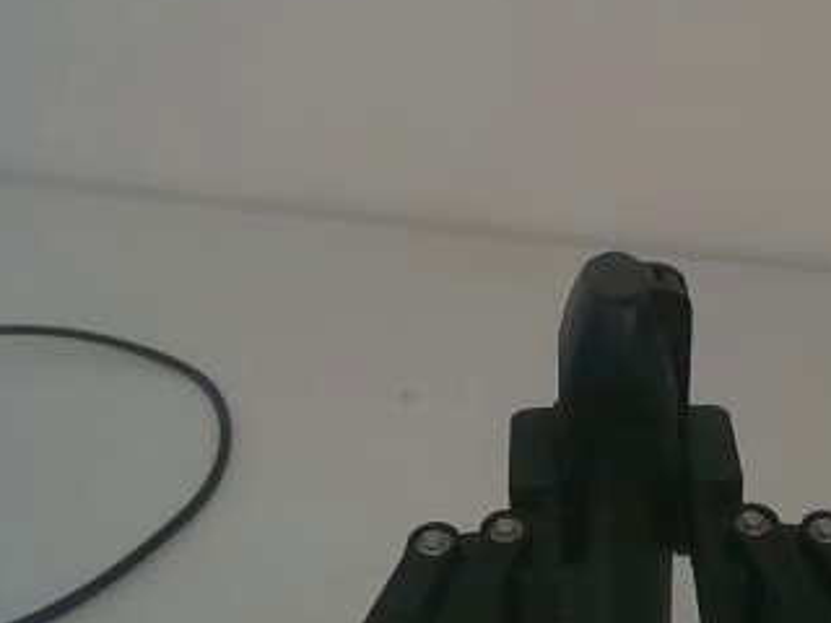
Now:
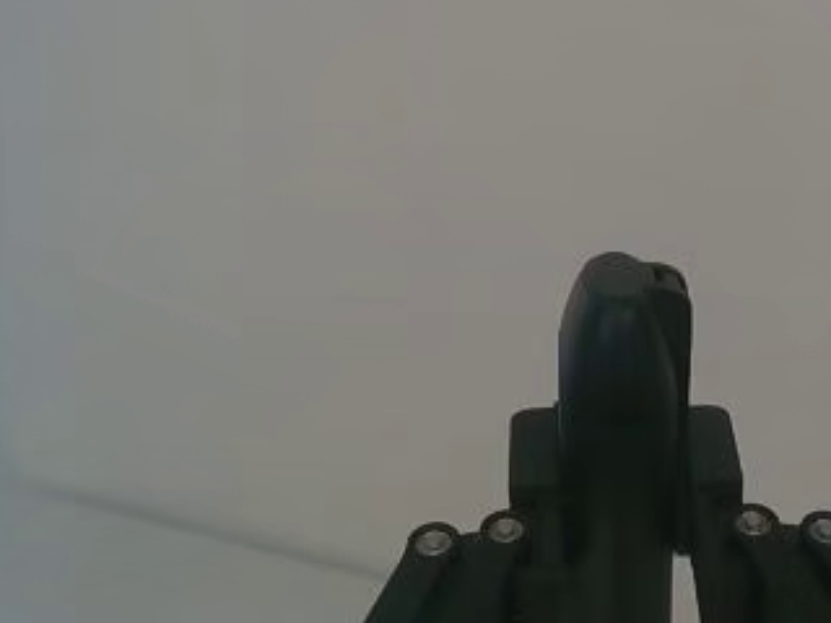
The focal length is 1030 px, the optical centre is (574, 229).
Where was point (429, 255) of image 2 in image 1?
out of view
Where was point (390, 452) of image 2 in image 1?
[165, 60]
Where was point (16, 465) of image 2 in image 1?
out of view
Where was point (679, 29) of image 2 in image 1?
out of view
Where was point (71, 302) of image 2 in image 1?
out of view
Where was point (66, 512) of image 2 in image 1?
out of view
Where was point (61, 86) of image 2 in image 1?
out of view
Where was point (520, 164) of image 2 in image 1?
out of view
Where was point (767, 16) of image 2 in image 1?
out of view
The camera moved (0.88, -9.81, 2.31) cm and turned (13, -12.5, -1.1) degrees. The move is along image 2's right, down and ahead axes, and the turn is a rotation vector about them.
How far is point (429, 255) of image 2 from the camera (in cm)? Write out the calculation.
Match in image 1: out of view, so can't triangulate
Estimated depth ≈ 59.6 cm
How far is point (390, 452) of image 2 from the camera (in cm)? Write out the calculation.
Match in image 1: (165, 60)
Lens distortion: small
With the camera's turn undone = (165, 60) rotated by (-13, 12.5, 1.1) degrees = (413, 294)
Parallax in y = 294 − 452 = -158 px
Pixels from centre = 294 − 229 = 65 px
Depth = (focal length × move down − pixels from centre × move ahead) / parallax = (1030 × (-9.81) − 65 × 2.31) / (-158) = (-10104.3 − 150.15) / (-158) = -10254.45 / (-158) = 64.9 cm
